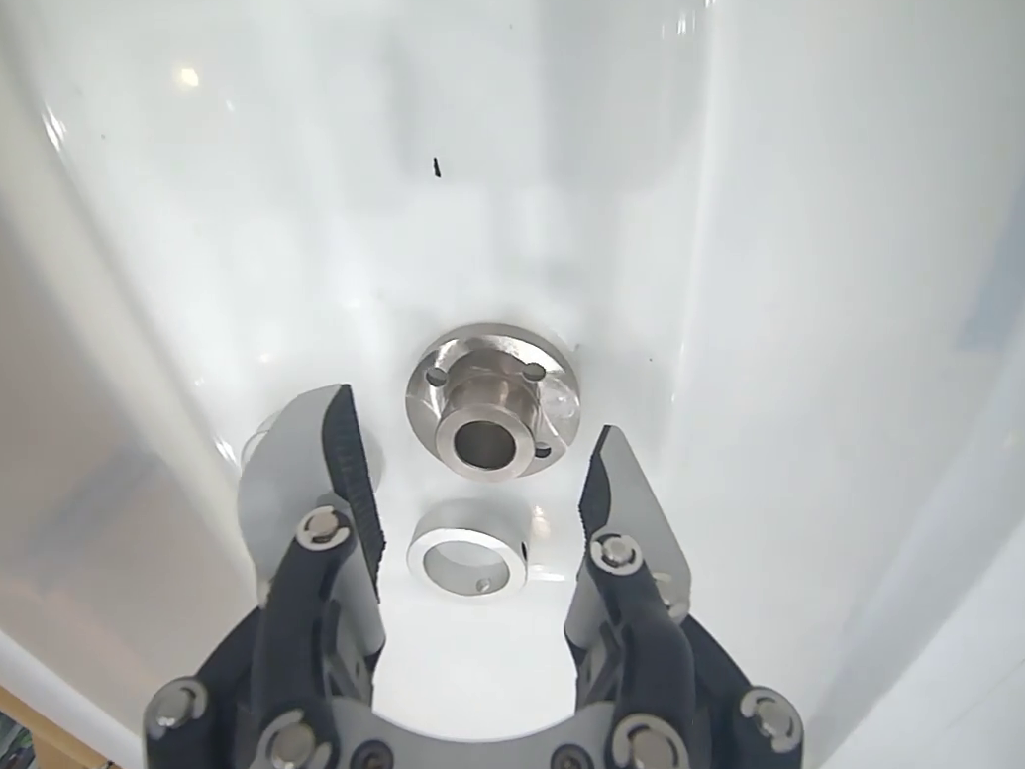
**Camera distance of the metal flanged hub (meters)?**
About 0.133 m

**Could you tell me the width of the metal flanged hub (meters)?**
About 0.055 m

